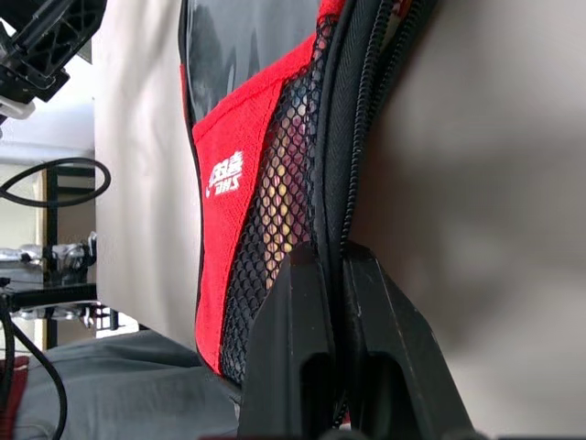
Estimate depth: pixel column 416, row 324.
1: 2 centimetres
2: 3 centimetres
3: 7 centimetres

3

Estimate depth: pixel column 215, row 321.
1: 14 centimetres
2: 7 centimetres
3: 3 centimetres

1

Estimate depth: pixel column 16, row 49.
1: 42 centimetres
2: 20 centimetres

2

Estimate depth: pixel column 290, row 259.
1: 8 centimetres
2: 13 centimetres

1

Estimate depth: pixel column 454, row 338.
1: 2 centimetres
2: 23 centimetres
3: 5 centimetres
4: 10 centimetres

4

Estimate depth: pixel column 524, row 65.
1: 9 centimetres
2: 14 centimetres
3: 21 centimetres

1

